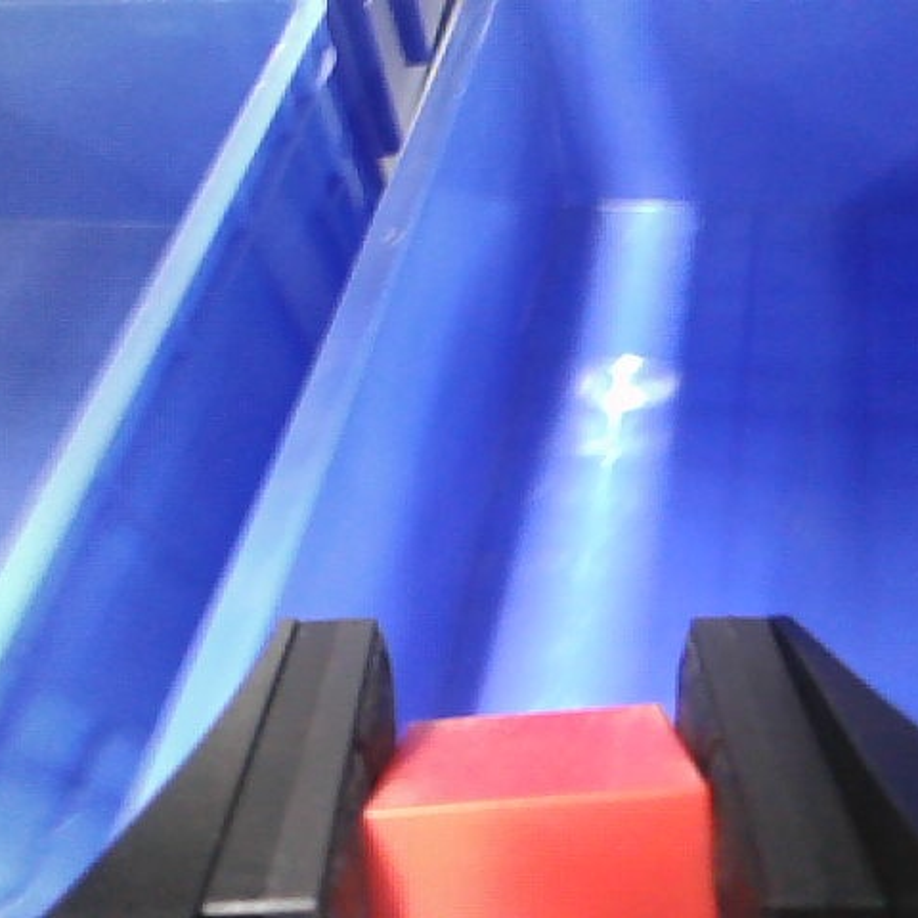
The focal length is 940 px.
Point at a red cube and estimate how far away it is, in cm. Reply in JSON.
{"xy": [570, 813], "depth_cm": 8.7}
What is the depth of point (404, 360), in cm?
35.5
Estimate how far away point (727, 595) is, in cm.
41.5
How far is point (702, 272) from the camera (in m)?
0.538
